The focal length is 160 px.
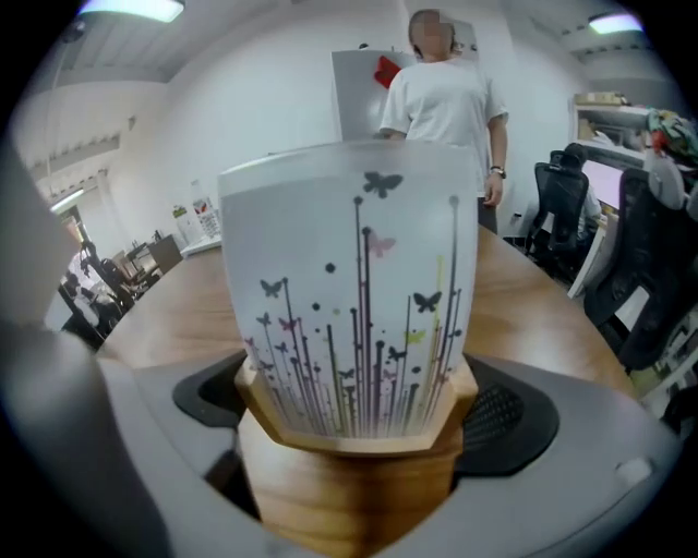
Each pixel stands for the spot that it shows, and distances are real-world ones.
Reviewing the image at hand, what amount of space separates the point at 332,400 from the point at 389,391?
3.0 cm

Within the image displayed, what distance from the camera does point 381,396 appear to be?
0.235 feet

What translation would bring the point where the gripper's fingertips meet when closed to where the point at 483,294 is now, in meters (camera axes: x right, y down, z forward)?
(0.179, -0.029, 0.072)

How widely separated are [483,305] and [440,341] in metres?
0.161

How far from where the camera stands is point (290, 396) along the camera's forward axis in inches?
2.95

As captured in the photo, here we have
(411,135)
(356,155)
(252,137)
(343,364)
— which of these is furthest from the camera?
(252,137)

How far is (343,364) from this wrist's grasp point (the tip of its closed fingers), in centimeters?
4.3

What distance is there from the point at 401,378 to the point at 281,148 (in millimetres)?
1631

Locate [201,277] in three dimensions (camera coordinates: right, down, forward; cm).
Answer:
(-36.9, 0.2, 32.3)

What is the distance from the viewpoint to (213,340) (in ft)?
0.561

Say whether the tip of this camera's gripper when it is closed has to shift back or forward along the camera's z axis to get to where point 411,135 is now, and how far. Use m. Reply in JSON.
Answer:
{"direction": "forward", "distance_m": 0.431}

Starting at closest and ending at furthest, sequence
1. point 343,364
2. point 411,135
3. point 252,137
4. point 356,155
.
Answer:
point 356,155
point 343,364
point 411,135
point 252,137

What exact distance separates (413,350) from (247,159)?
179.9 cm

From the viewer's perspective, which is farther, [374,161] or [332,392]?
[332,392]

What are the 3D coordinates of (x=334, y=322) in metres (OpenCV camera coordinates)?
(-0.006, 0.017, 0.061)

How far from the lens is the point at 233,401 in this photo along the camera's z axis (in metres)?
0.065

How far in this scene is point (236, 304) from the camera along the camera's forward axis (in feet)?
0.202

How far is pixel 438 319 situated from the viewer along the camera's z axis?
0.060 m

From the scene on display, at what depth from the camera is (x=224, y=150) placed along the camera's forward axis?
42.00 inches

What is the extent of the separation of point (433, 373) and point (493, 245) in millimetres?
332

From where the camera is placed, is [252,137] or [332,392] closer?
[332,392]

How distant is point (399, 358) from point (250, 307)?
0.066 m

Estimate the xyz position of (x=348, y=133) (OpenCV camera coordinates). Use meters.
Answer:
(-0.013, -0.708, 0.664)

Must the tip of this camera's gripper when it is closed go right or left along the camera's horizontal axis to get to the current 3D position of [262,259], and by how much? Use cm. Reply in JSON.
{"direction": "left", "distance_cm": 2.5}

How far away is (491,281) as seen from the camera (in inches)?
7.61

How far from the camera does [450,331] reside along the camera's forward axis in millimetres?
61
